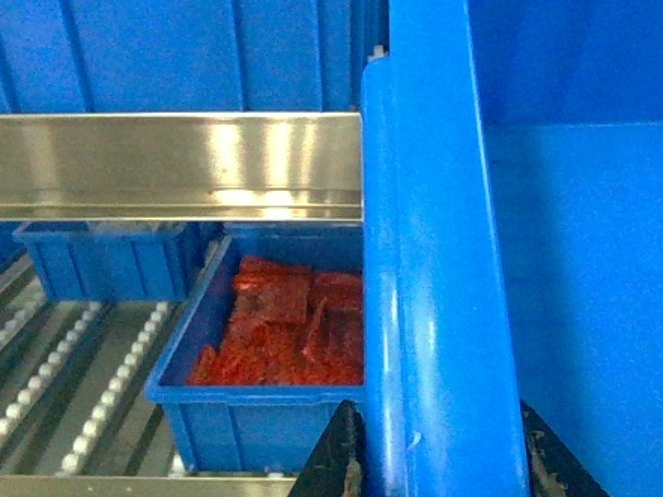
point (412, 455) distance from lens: 0.074 metres
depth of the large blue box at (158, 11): 0.494 metres
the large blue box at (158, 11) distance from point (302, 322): 0.627 metres
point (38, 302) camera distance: 1.303 metres
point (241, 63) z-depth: 0.495 metres
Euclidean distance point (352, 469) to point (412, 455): 0.011 metres
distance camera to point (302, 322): 1.033 metres
